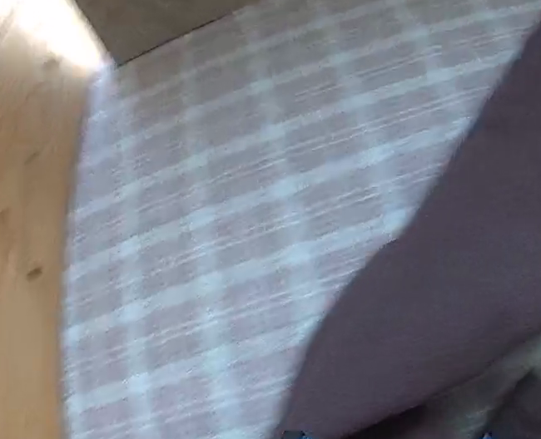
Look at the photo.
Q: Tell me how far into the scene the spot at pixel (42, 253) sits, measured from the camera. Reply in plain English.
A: The spot at pixel (42, 253) appears at a camera distance of 32.5 centimetres.
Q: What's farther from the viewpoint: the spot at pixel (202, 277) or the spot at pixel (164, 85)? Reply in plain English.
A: Checking the spot at pixel (202, 277) against the spot at pixel (164, 85), the farther from the camera turns out to be the spot at pixel (164, 85).
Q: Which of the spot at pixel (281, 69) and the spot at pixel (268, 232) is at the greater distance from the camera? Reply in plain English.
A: In this photo, of the spot at pixel (281, 69) and the spot at pixel (268, 232), the more distant one is the spot at pixel (281, 69).
